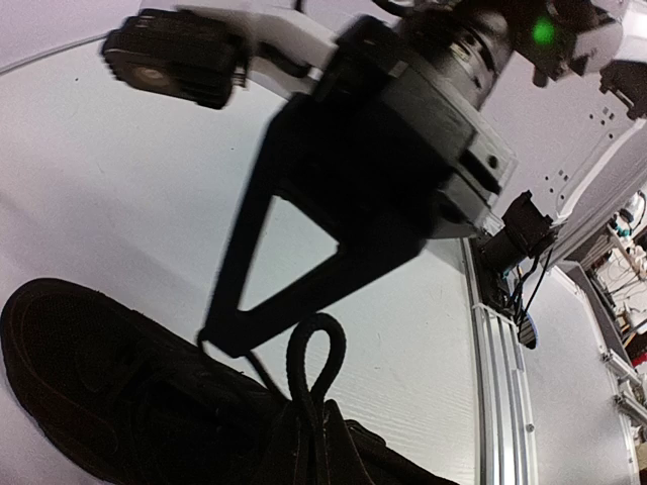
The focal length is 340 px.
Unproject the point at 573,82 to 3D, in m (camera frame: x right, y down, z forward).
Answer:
(0.425, -0.253, 0.416)

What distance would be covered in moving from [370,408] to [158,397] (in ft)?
0.638

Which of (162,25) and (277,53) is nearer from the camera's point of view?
(162,25)

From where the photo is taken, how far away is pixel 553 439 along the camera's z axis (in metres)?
0.329

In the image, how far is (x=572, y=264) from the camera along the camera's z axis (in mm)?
1216

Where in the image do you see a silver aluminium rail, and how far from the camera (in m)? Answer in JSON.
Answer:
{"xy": [495, 365], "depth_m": 0.370}

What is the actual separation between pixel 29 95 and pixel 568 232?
3.248 feet

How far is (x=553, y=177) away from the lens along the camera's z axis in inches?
14.95

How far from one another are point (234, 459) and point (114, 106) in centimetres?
39.8

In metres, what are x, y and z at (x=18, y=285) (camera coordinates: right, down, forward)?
(-0.211, 0.035, 0.181)

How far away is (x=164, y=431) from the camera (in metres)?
0.119

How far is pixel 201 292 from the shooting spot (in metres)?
0.263

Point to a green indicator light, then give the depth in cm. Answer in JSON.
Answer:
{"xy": [545, 30], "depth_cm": 12.3}

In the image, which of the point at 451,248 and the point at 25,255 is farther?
the point at 451,248

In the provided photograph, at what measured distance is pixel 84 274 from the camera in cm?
21.7

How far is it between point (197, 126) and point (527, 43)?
37.1cm

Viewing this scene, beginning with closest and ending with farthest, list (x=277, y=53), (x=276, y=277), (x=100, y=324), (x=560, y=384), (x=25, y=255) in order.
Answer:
(x=277, y=53), (x=100, y=324), (x=25, y=255), (x=276, y=277), (x=560, y=384)

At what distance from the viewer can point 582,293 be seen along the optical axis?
0.799 m

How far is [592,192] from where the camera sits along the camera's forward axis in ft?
1.854
